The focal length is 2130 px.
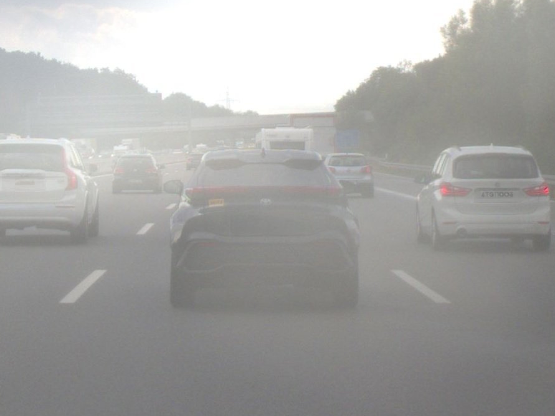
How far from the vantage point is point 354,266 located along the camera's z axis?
61.7 feet

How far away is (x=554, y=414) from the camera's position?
12.3m

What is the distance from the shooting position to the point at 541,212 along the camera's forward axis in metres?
31.2

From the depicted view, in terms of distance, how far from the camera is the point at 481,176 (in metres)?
31.2

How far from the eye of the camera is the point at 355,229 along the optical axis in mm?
18783

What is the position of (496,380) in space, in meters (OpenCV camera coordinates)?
(1.40, 1.10, 13.80)

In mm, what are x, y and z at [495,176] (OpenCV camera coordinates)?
(3168, -456, 31208)

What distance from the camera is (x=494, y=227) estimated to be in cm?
3116

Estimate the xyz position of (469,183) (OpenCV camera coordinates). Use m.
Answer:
(2.81, -0.36, 31.30)

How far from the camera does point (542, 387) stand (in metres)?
13.5

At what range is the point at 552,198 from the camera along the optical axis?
102 ft

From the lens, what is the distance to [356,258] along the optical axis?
18825 millimetres
